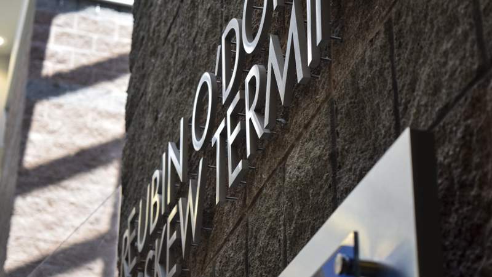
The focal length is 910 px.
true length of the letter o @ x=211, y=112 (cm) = 25
